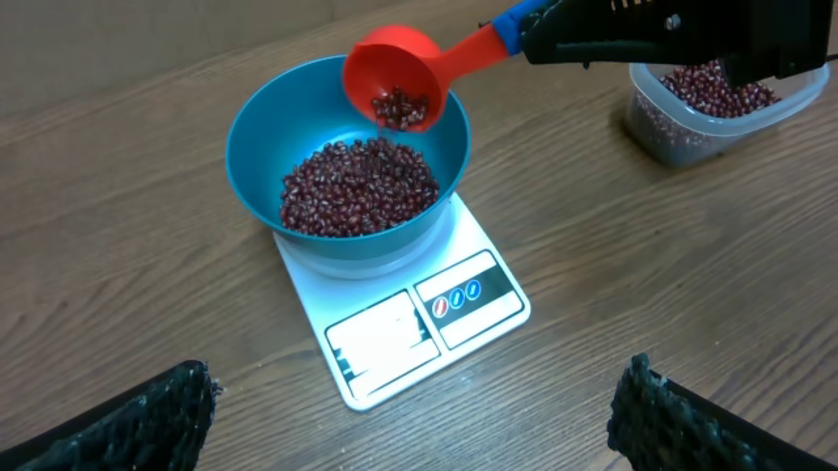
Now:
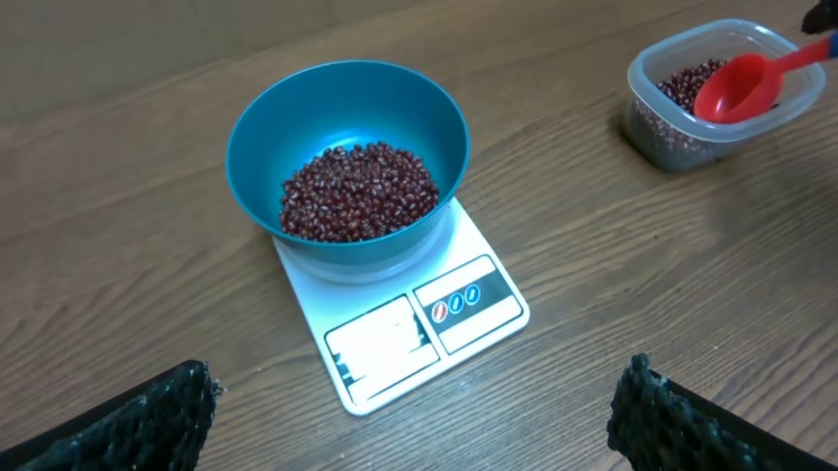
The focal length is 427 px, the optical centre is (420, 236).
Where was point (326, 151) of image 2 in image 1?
[326, 146]
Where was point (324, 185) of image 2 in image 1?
[324, 180]
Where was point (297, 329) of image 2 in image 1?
[298, 324]
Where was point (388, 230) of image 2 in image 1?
[388, 225]
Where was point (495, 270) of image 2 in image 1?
[496, 265]
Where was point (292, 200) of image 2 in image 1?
[292, 195]
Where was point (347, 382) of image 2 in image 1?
[348, 377]
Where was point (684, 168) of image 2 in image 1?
[686, 162]
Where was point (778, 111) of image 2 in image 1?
[780, 106]
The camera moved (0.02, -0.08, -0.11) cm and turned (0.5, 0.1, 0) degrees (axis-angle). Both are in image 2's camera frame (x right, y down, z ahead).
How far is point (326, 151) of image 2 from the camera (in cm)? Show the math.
In image 1: (326, 146)
Lens distortion: small
Without the rotation = (326, 146) rotated by (-0.5, -0.1, 0) degrees = (325, 150)
Parallax in x = 325 - 326 = -1 px, too small to triangulate
Estimated depth ≈ 36.6 cm
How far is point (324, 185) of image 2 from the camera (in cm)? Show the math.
In image 1: (324, 180)
Lens distortion: small
Without the rotation = (324, 180) rotated by (-0.5, -0.1, 0) degrees = (323, 184)
Parallax in x = 323 - 324 = -1 px, too small to triangulate
Estimated depth ≈ 33.8 cm
